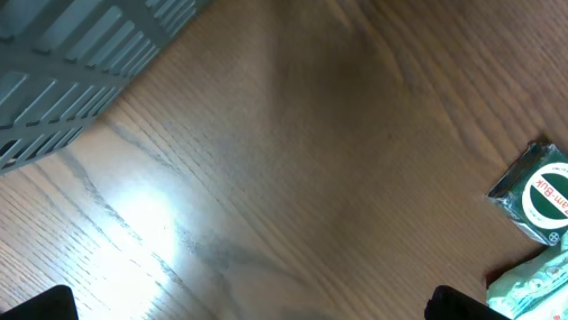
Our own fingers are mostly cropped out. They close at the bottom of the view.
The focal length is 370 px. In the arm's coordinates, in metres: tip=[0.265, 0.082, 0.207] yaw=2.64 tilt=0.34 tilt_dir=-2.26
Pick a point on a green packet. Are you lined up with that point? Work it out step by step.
Green packet: at (543, 191)
Where the gripper would land: (230, 188)
Gap right in the image ≈ 0.256 m
Gap up in the image ≈ 0.003 m
Image right, in the arm's axes = (cos(yaw), sin(yaw)) = (cos(2.64), sin(2.64)) = (-0.877, 0.481)
Image up, in the arm's axes = (-sin(yaw), cos(yaw)) = (-0.481, -0.877)
Move = gap right * image right + gap up * image up = 0.256 * (-0.877, 0.481) + 0.003 * (-0.481, -0.877) = (-0.226, 0.121) m
Goal = tip + move = (0.265, 0.082) + (-0.226, 0.121) = (0.039, 0.203) m
Distance to move = sqrt((-0.226)^2 + 0.121^2) = 0.256 m
Lined up (within 0.02 m)? 0.256 >= 0.02, so no
